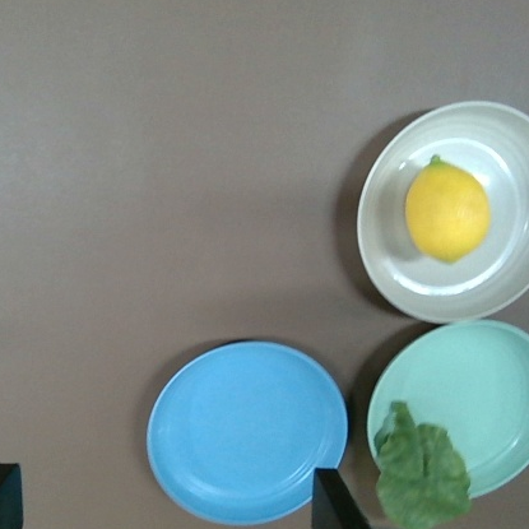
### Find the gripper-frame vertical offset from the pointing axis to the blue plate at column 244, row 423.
down by 87 mm

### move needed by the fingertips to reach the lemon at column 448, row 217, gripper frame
right by 214 mm, up by 113 mm, forward by 250 mm

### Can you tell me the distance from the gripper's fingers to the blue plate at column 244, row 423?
344 mm

